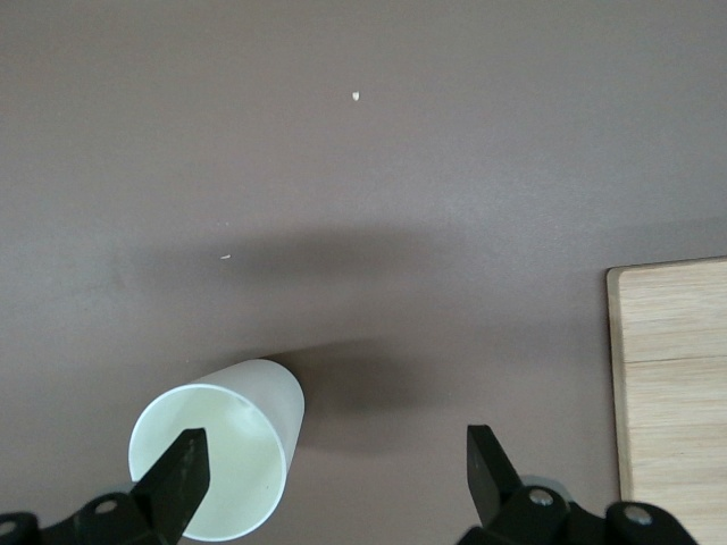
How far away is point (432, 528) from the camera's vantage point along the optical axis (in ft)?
0.906

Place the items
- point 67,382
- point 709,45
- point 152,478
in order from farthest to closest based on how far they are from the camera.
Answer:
point 67,382, point 709,45, point 152,478

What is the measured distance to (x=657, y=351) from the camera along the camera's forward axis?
24.0 centimetres

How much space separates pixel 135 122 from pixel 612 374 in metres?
0.329

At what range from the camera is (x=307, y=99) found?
0.863ft

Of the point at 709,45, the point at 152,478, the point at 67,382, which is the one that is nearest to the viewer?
the point at 152,478

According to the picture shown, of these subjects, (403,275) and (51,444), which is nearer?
(403,275)

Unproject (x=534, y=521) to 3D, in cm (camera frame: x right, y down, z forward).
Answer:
(3.7, 5.4, 9.5)

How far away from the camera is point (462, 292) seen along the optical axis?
0.865 feet

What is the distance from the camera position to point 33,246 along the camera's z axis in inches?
11.30

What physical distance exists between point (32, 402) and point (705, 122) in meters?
0.453

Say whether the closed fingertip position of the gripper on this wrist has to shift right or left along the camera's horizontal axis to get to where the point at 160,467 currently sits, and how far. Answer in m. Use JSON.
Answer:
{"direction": "left", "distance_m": 0.047}

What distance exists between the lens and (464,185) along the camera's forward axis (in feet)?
0.849

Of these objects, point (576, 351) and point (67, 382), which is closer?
point (576, 351)

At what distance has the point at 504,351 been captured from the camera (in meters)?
0.264

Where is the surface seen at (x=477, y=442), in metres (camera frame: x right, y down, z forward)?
(0.034, 0.052, 0.134)

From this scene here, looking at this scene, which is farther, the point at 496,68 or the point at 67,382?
the point at 67,382

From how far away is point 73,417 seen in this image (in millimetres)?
294

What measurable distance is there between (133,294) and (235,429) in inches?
4.30

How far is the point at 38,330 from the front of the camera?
0.955 ft

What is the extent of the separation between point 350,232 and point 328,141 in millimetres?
56

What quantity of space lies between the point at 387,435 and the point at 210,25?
27.5 cm

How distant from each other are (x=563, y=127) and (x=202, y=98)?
8.52 inches

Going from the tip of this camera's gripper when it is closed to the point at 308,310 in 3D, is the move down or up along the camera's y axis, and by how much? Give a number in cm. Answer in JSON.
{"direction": "up", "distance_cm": 3.7}

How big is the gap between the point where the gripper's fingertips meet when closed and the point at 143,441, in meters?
0.111

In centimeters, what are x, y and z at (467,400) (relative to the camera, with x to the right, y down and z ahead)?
(6.2, 7.7, 26.8)

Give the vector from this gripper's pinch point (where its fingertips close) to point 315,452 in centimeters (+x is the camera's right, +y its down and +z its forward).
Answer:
(-2.2, 5.4, 11.6)
